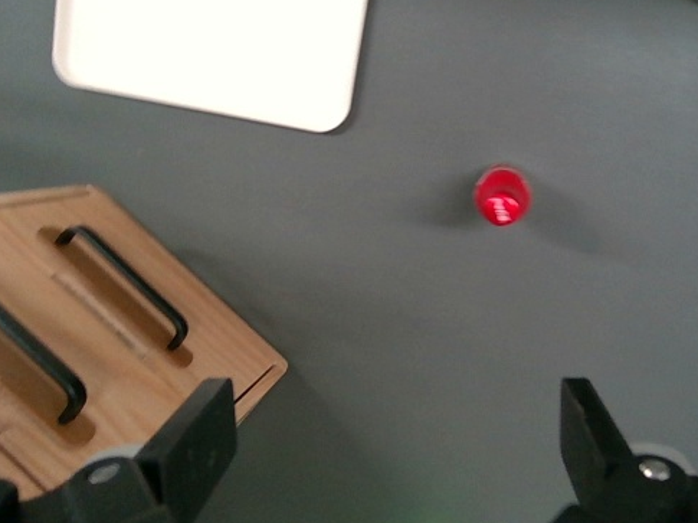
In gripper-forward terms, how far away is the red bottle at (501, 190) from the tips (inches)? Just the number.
12.4
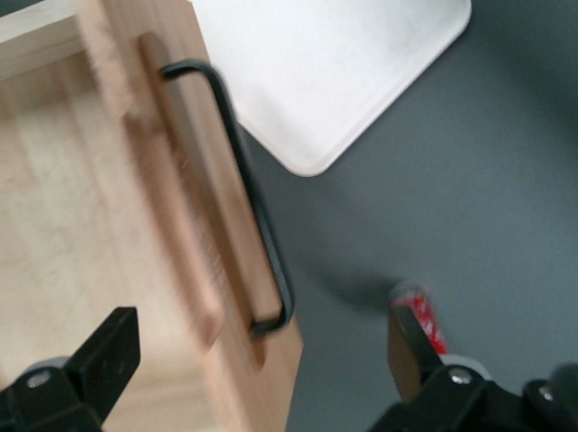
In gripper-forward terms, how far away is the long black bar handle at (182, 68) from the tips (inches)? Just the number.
3.6
